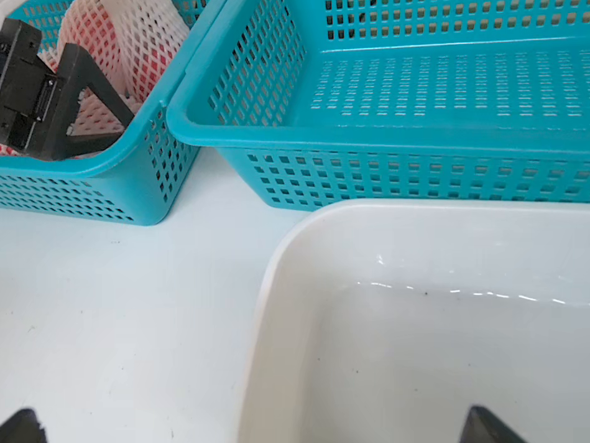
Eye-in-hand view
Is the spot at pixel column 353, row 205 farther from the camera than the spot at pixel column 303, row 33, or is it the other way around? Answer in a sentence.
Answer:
Checking the spot at pixel column 353, row 205 against the spot at pixel column 303, row 33, the farther from the camera turns out to be the spot at pixel column 303, row 33.
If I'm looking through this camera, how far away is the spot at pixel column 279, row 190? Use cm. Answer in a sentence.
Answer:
The spot at pixel column 279, row 190 is at a depth of 29.2 cm.
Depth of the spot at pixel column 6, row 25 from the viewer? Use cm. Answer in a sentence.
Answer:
The z-distance from the camera to the spot at pixel column 6, row 25 is 23.6 cm.
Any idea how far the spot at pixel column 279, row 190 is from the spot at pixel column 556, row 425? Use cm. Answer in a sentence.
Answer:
Going straight from the spot at pixel column 279, row 190 to the spot at pixel column 556, row 425 covers 18.7 cm.
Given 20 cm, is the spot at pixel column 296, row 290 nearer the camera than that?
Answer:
No.
